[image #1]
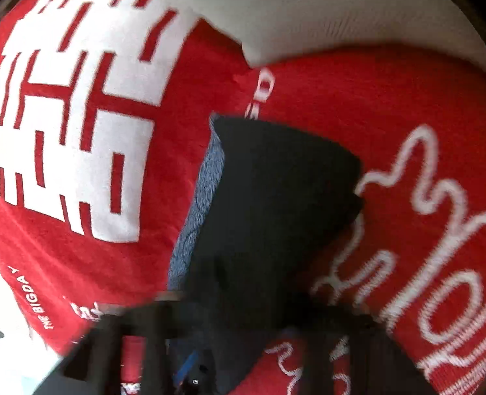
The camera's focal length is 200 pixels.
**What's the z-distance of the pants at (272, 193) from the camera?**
9.1 centimetres

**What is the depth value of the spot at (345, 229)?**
8.3 centimetres

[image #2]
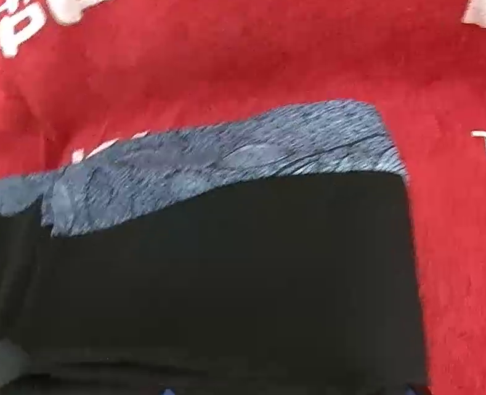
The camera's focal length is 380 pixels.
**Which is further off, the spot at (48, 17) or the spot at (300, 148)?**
the spot at (48, 17)

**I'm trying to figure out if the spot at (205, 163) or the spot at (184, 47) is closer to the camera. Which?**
the spot at (205, 163)

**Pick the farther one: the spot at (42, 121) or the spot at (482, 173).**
the spot at (42, 121)

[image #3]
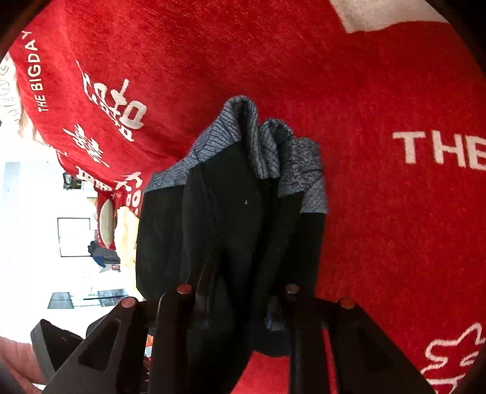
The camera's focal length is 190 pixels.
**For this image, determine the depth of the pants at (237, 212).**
11.6 centimetres

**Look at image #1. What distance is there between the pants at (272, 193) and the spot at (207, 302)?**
5.7 centimetres

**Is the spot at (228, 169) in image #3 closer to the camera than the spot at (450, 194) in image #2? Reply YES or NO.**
YES

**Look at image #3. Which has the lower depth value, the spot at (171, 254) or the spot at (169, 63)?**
the spot at (169, 63)

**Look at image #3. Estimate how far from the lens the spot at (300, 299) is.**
7.6 centimetres

